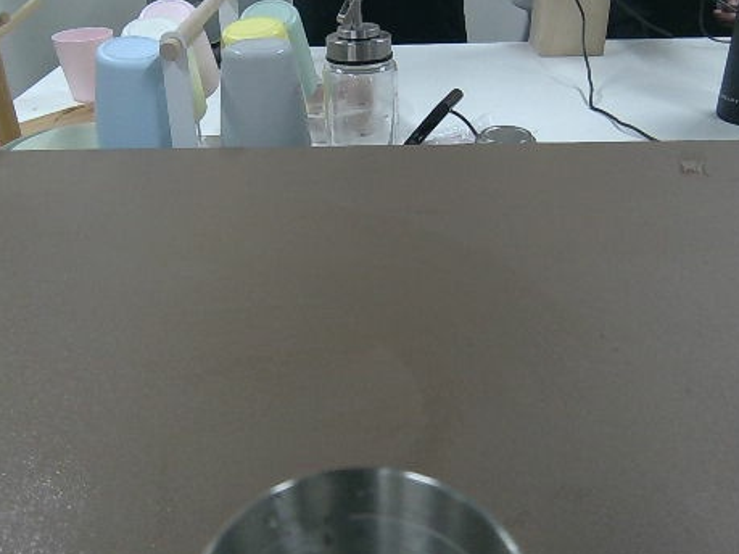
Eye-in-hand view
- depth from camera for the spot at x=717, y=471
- about 27.4 centimetres
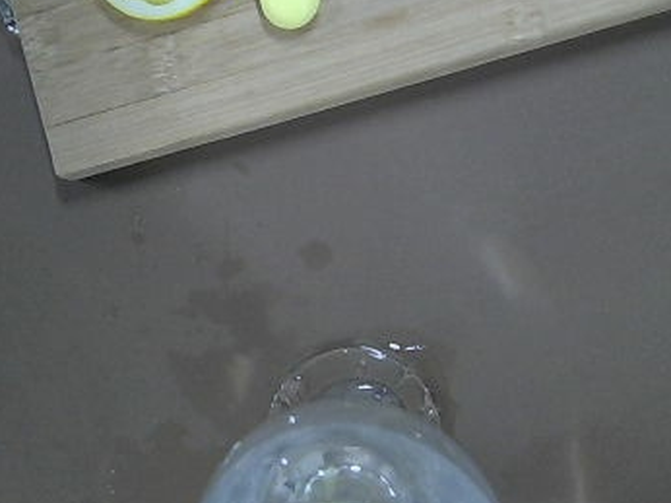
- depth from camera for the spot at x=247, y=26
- about 34.3 centimetres
